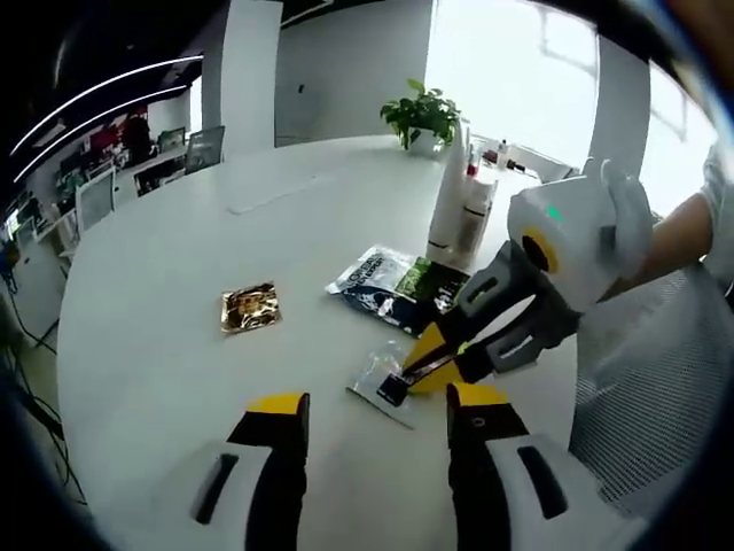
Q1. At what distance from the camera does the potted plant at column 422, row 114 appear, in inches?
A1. About 33 in from the camera.

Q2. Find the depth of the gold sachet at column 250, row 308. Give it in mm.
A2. It's about 229 mm away.

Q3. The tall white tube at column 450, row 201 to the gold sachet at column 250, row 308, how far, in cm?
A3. Somewhere around 25 cm.

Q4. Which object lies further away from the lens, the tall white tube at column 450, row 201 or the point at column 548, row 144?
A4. The farther one is the point at column 548, row 144.

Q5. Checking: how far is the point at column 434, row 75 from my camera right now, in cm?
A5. 182 cm.

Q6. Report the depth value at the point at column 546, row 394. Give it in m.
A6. That's 0.17 m.

